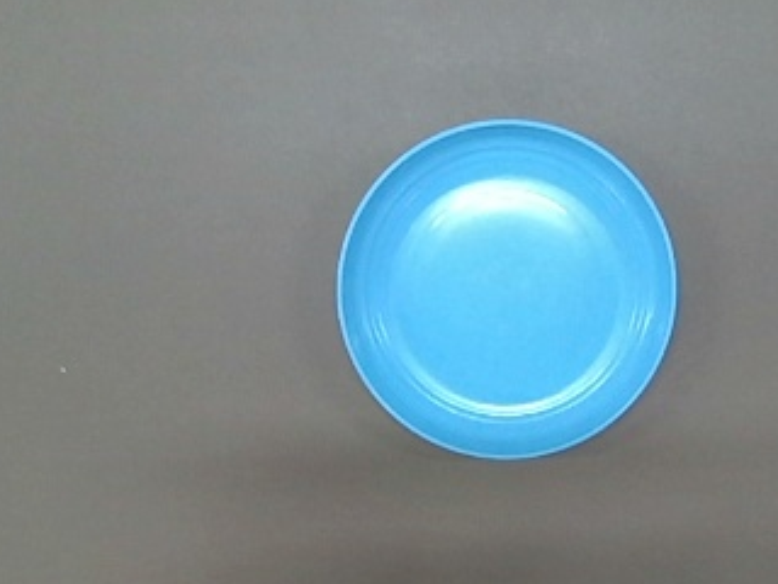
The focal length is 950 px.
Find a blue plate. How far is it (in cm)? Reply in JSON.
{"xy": [506, 276], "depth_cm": 56.5}
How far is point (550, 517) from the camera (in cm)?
59.7
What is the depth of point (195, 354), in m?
0.588
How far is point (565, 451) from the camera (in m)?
0.590
